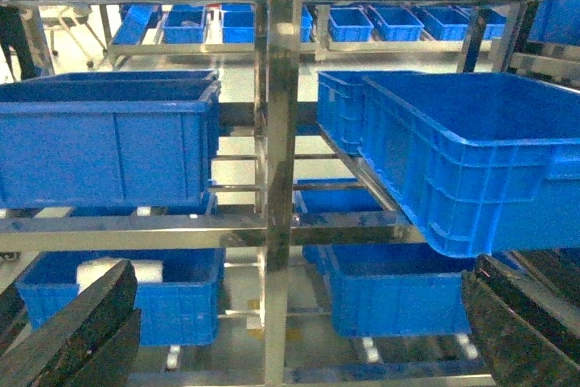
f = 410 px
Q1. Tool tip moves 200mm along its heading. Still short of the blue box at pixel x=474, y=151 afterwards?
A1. Yes

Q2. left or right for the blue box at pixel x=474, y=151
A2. Easy: right.

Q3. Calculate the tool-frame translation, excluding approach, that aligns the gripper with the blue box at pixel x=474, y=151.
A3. It's 235mm to the right and 148mm down in the gripper's frame.

